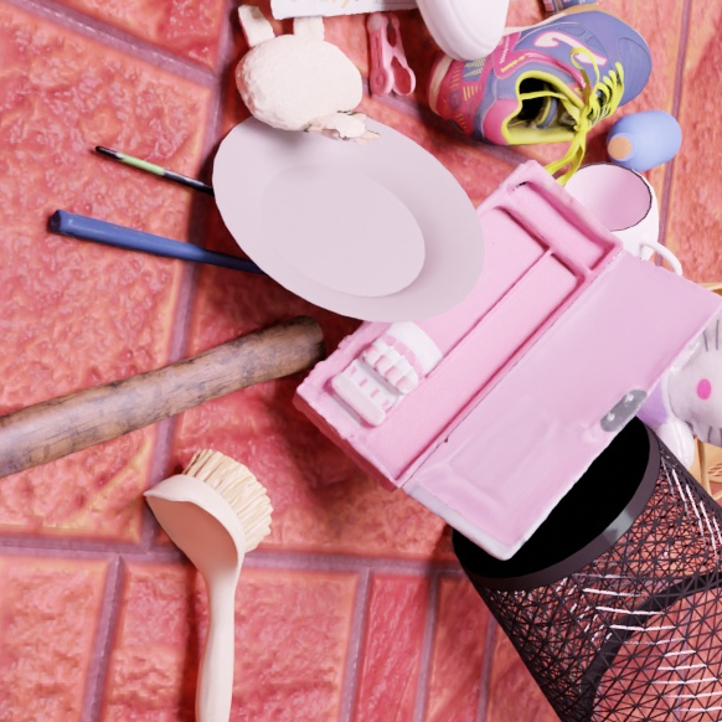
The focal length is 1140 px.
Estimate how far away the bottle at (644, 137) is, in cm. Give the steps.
Edge pixels: (606, 140), (681, 140)
Physical span across the line of sight ≈ 6.2 cm
Span in pixels = 681 - 606 = 75 px
Distance from the camera = focal length * physical span / span in pixels = 1140 * 6.2 / 75 = 94.2 cm
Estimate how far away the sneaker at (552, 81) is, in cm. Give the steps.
Edge pixels: (597, 6), (484, 143)
Physical span across the line of sight ≈ 13.3 cm
Span in pixels = sqrt((597 - 484)^2 + (143 - 6)^2) = 178 px
Distance from the camera = focal length * physical span / span in pixels = 1140 * 13.3 / 178 = 85.2 cm
